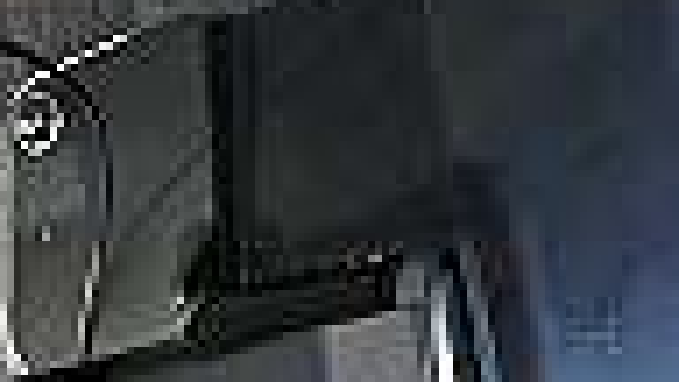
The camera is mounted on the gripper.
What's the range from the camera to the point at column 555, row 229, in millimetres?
381 millimetres
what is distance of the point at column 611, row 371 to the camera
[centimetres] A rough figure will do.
35 centimetres
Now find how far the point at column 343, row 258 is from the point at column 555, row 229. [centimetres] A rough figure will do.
16 centimetres
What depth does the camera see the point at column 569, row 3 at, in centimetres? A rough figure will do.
41 centimetres
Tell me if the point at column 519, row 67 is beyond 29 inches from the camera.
No
